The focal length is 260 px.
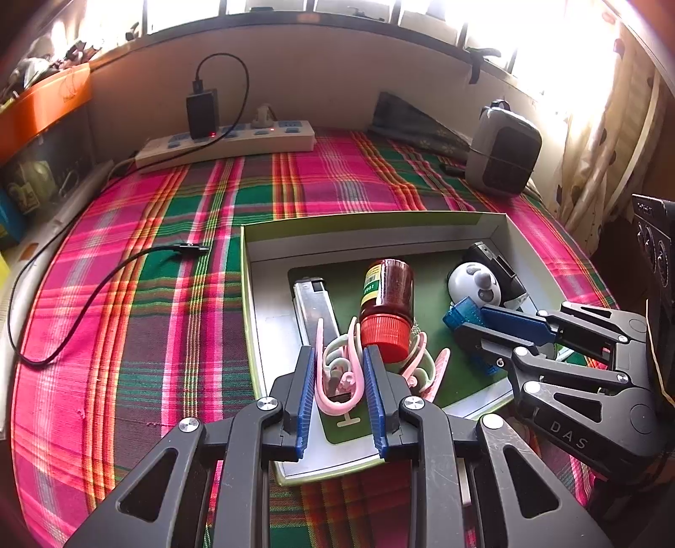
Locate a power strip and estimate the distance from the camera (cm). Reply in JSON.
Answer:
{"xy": [228, 141], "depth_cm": 27.5}

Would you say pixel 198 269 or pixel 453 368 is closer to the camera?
pixel 453 368

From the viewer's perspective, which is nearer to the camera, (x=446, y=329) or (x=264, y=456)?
(x=264, y=456)

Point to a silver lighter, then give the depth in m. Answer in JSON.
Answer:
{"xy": [314, 304], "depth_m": 0.154}

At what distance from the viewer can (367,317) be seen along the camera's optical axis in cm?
13.6

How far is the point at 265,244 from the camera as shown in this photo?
0.17m

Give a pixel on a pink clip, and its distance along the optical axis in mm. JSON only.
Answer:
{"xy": [338, 380], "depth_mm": 121}

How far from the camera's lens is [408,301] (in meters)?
0.14

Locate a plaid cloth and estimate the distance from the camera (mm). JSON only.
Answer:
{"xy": [166, 259], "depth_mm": 173}

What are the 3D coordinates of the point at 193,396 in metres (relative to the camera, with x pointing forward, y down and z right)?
(0.119, 0.061, -0.080)

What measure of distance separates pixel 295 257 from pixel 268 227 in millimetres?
32

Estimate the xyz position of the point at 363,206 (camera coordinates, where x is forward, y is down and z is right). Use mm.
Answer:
(244, -78, 26)

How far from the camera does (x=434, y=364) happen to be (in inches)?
5.25

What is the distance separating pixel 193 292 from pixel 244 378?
0.07 m

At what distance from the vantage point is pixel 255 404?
3.09 inches

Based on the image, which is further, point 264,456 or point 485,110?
point 485,110

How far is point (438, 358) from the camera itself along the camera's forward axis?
0.14 m

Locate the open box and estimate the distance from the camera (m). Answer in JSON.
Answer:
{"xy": [371, 221], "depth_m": 0.182}

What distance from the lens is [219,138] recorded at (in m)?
0.27

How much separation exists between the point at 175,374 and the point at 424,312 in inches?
6.50

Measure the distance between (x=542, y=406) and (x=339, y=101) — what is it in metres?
0.47

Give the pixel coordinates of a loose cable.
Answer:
(87, 307)

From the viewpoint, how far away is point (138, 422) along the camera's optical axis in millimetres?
101
